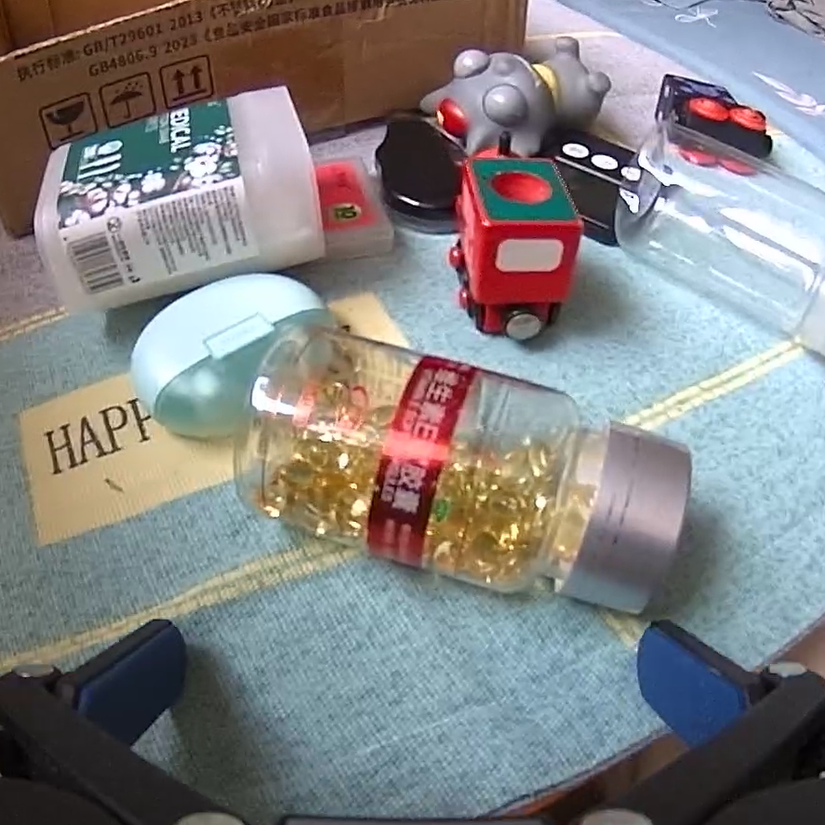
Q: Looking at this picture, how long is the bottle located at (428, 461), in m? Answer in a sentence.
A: My estimate is 0.093 meters.
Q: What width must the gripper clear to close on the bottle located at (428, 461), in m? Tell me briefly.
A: About 0.044 meters, judging by the image.
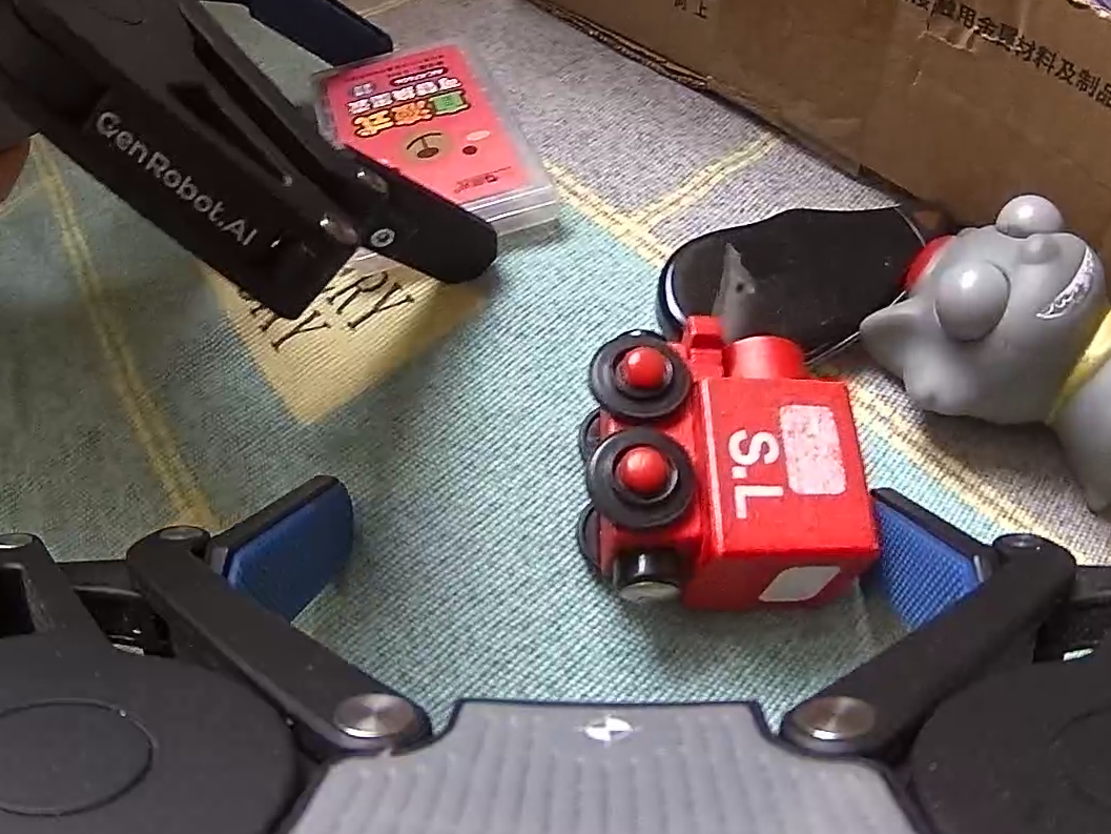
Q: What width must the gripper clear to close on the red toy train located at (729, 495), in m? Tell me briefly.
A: About 0.048 meters, judging by the image.
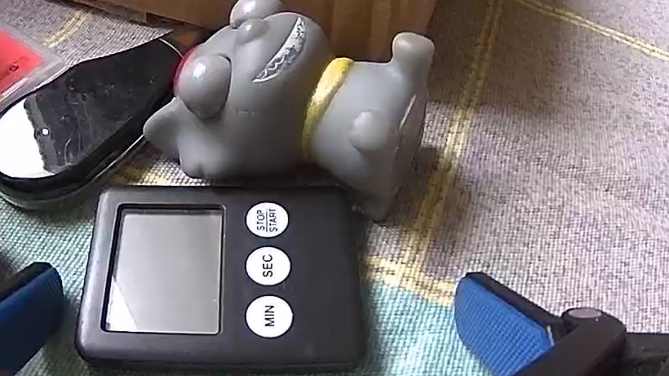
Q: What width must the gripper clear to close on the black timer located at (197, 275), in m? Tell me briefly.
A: About 0.068 meters, judging by the image.
